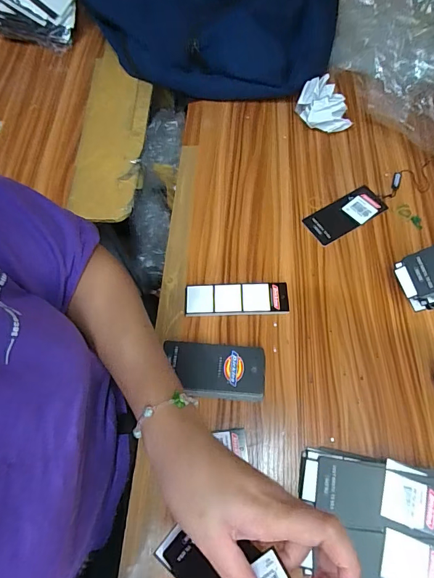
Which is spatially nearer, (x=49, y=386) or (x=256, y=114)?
(x=49, y=386)

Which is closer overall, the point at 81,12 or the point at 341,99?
the point at 341,99

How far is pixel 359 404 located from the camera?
38.4 centimetres

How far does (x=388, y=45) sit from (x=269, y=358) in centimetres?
48.9

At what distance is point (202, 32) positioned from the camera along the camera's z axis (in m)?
0.55

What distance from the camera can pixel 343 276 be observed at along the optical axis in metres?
0.45

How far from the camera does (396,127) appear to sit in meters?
0.52

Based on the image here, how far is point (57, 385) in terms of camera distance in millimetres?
257

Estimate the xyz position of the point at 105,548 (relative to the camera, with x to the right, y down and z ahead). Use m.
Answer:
(-0.126, 0.294, 0.415)

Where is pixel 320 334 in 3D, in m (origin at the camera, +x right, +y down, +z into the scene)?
(0.118, 0.053, 0.419)

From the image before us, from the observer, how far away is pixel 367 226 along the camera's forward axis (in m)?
0.48

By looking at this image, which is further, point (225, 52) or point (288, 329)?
point (225, 52)

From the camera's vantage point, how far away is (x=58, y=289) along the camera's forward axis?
307 millimetres

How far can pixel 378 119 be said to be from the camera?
53.9 centimetres

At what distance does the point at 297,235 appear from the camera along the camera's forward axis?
481mm

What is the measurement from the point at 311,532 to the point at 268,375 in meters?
0.20

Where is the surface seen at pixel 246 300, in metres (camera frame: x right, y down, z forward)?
(0.035, 0.013, 0.430)

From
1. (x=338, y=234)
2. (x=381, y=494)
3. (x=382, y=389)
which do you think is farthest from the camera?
(x=338, y=234)

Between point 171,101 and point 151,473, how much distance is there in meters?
0.63

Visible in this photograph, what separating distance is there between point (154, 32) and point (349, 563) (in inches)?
27.98

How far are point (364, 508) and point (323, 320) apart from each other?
18.8cm

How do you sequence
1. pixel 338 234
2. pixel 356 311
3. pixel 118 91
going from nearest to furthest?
pixel 356 311 → pixel 338 234 → pixel 118 91

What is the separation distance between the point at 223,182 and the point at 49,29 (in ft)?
1.46
